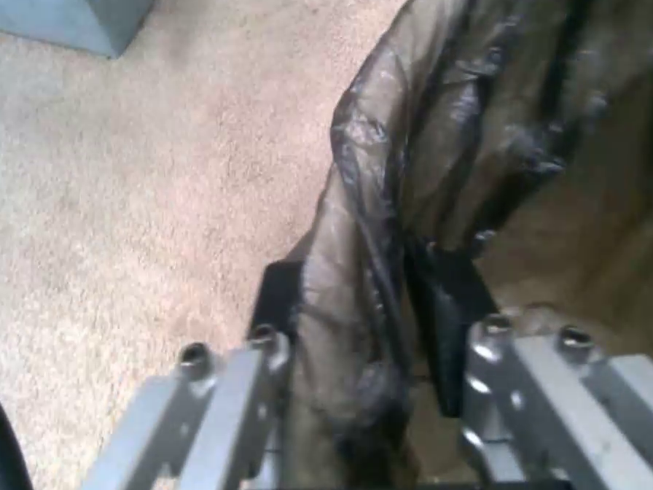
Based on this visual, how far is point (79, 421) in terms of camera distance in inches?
12.52

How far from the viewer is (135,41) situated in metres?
0.474

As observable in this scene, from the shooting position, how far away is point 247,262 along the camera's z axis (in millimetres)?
359

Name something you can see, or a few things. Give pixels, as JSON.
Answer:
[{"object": "dark brown bag", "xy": [449, 146]}]

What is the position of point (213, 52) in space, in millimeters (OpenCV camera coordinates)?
(-144, -183, 455)

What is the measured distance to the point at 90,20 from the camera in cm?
42.1

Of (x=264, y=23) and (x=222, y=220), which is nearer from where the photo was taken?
(x=222, y=220)

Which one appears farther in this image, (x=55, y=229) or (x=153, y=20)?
(x=153, y=20)

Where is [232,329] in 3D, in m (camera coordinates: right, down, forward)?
(-0.088, 0.060, 0.336)

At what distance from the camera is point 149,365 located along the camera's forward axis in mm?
329

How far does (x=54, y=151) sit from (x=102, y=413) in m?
0.247

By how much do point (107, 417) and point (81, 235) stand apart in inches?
5.91

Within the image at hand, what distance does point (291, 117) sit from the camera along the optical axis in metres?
0.417

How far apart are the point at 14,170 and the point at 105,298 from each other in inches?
7.21

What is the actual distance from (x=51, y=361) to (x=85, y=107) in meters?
0.233

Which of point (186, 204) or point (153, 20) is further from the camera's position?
point (153, 20)

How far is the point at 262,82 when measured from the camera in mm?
436

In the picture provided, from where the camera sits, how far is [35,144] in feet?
1.377
